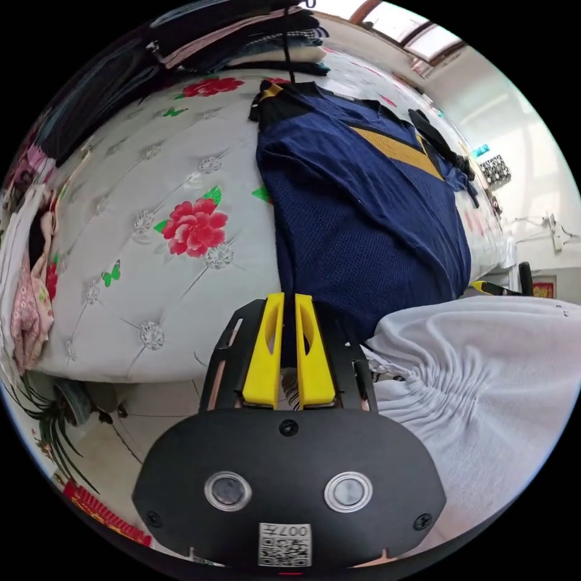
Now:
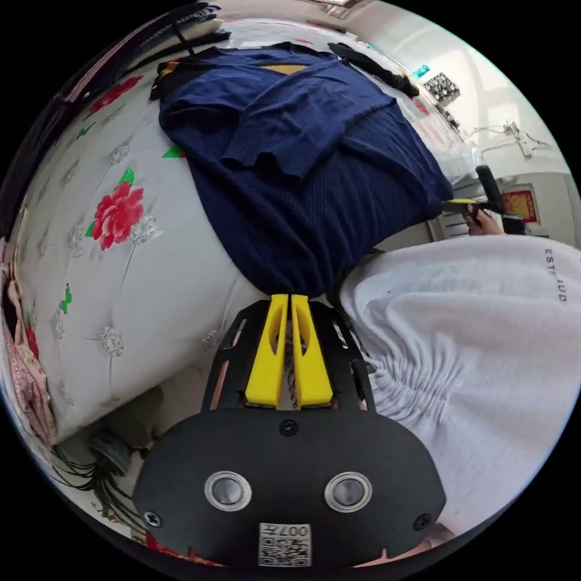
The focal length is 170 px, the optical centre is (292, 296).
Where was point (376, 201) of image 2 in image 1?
[409, 292]
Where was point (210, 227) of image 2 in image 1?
[277, 280]
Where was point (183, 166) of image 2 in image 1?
[269, 212]
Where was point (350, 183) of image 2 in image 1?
[394, 274]
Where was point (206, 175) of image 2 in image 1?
[286, 232]
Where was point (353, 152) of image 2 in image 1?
[405, 245]
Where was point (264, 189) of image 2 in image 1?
[329, 264]
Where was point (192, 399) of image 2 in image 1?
[172, 391]
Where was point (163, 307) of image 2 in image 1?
[216, 329]
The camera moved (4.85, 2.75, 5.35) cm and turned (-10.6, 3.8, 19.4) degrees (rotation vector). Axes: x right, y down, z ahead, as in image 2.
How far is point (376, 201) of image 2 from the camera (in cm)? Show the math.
Same point in image 1: (409, 292)
Lens distortion: too large to triangulate
Depth by eye ≈ 25.1 cm
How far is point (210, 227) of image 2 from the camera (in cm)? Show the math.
Same point in image 1: (277, 280)
Lens distortion: too large to triangulate
Depth by eye ≈ 18.2 cm
